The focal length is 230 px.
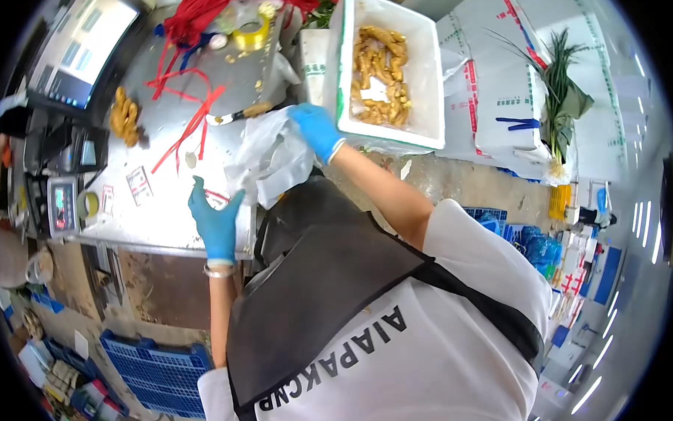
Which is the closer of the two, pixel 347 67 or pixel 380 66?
pixel 347 67

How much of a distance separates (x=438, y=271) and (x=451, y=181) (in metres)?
1.88

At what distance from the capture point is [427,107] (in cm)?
68.6

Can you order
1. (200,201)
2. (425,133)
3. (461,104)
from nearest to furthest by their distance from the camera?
(200,201), (425,133), (461,104)

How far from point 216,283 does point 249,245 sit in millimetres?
270

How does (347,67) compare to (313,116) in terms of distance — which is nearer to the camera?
(313,116)

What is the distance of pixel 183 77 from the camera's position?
0.46 metres

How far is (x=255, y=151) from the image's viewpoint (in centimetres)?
40.4

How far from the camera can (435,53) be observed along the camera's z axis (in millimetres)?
599

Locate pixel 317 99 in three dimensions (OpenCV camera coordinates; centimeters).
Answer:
(-6.4, -37.6, 70.9)

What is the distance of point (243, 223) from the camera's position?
58.7cm

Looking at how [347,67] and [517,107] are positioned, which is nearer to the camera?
[347,67]

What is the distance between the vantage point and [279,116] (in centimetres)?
38.9

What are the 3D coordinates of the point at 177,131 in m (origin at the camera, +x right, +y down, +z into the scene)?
(-0.434, -0.217, 0.486)

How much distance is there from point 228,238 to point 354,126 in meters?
0.40

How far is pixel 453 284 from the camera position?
17.4cm

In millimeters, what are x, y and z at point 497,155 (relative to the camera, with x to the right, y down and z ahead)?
(872, -295, 975)

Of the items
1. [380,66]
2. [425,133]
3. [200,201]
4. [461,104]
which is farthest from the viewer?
[461,104]

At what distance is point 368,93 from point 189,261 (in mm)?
913

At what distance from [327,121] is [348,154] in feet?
0.24

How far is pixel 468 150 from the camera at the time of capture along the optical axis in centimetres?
115.8

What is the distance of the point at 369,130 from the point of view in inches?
21.95

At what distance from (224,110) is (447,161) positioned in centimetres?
173.5
